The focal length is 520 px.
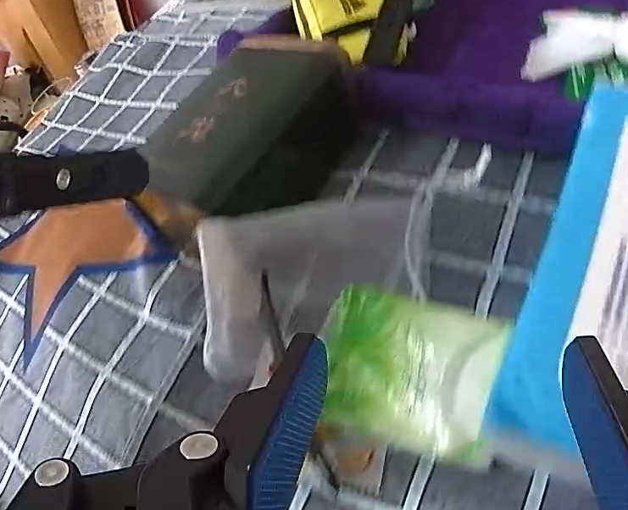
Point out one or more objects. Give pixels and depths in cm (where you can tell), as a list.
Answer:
- white crumpled tissue (579, 39): 26.0 cm
- green tissue pack (418, 365): 18.8 cm
- yellow pouch (341, 1): 31.8 cm
- grey sock-like cloth (265, 263): 22.9 cm
- purple towel (519, 77)

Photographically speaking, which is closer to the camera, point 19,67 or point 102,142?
point 102,142

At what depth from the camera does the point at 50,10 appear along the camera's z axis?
2.700ft

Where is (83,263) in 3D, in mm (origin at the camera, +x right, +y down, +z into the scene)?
(-155, 8, 323)

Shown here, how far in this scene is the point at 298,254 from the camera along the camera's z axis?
0.228 meters

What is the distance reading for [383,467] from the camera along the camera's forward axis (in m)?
0.193

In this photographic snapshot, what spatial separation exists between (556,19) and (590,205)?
180 mm

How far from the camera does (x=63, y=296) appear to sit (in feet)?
1.021

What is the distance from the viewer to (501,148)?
10.36 inches

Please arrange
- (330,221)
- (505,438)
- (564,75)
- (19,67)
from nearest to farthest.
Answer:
(505,438)
(330,221)
(564,75)
(19,67)

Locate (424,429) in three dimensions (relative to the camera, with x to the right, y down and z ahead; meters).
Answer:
(0.037, 0.062, 0.176)

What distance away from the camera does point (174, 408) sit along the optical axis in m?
0.240

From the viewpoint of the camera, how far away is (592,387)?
0.082 meters

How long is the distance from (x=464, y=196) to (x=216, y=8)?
0.357m

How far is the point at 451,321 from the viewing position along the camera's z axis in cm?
19.1

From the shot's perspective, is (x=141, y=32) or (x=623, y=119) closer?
(x=623, y=119)

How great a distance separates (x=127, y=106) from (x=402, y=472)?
37.3 cm

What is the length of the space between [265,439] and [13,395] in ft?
0.906
